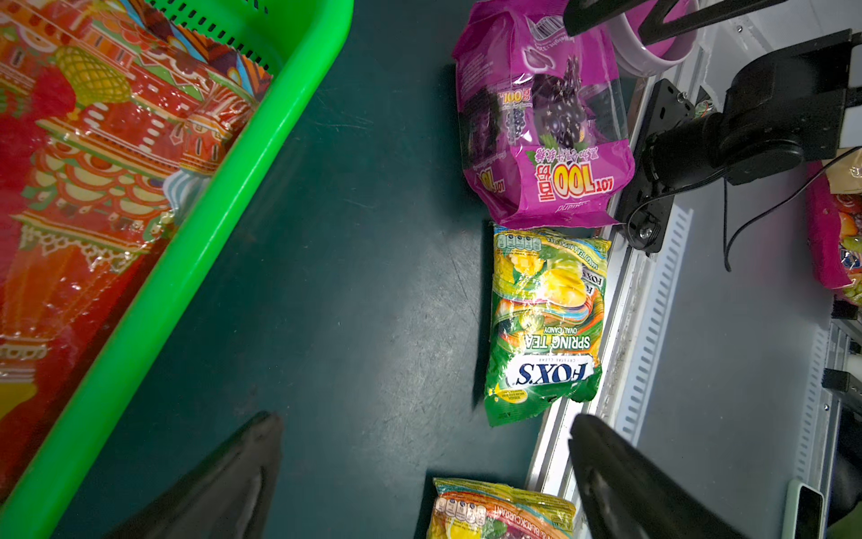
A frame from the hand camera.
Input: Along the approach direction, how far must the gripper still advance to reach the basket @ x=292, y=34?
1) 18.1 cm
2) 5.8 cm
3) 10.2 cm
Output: 1) 18.1 cm
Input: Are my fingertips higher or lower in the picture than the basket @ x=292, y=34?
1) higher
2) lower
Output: 2) lower
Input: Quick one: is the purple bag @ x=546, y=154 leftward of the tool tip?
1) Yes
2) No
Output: 2) No
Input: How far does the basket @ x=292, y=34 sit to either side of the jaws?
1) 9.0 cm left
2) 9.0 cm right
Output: 1) 9.0 cm left
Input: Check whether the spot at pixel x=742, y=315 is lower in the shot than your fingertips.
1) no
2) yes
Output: 1) no
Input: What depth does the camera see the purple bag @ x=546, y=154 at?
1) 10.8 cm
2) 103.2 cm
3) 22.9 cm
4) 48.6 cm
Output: 3) 22.9 cm
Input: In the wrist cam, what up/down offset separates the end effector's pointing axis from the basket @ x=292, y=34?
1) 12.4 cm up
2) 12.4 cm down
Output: 1) 12.4 cm up
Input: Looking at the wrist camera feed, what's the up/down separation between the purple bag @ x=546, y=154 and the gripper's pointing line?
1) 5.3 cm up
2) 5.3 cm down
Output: 1) 5.3 cm up
